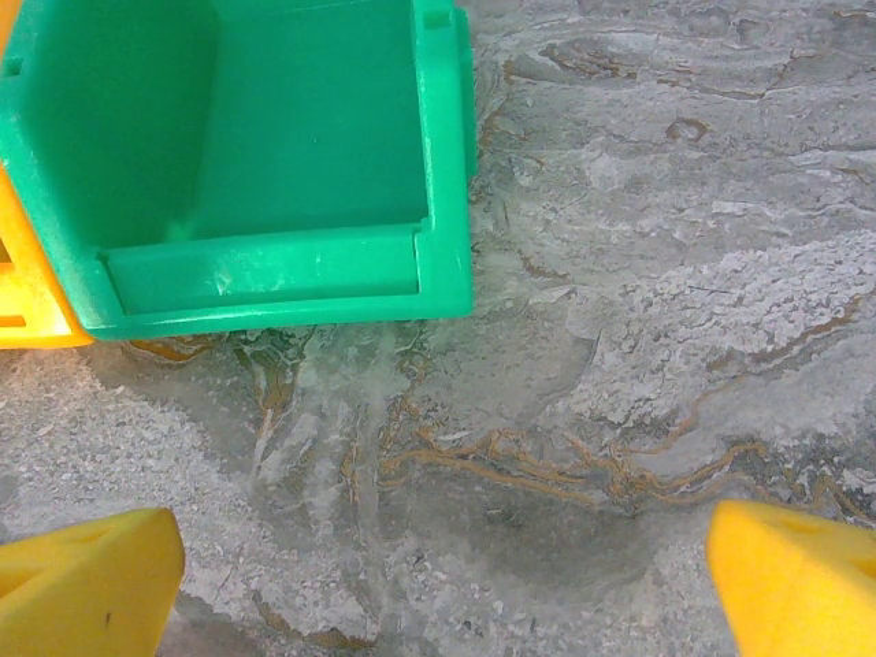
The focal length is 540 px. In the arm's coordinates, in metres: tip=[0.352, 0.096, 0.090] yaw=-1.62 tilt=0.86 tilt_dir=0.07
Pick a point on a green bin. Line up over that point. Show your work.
Green bin: pixel (274, 151)
Spot straight below the gripper: (479, 543)
Error right in the image ≈ -0.078 m
Error up in the image ≈ 0.151 m
Image right, in the arm's axes = (cos(yaw), sin(yaw)) = (cos(-1.62), sin(-1.62)) = (-0.049, -0.999)
Image up, in the arm's axes = (-sin(yaw), cos(yaw)) = (0.999, -0.049)
Move = error right · image right + error up · image up = -0.078 · (-0.049, -0.999) + 0.151 · (0.999, -0.049) = (0.155, 0.071) m
Target = tip + move = (0.352, 0.096) + (0.155, 0.071) = (0.507, 0.167) m
Distance to move = √(0.155² + 0.071²) = 0.170 m
Lined up already (within 0.02 m)? 0.170 ≥ 0.02, so no
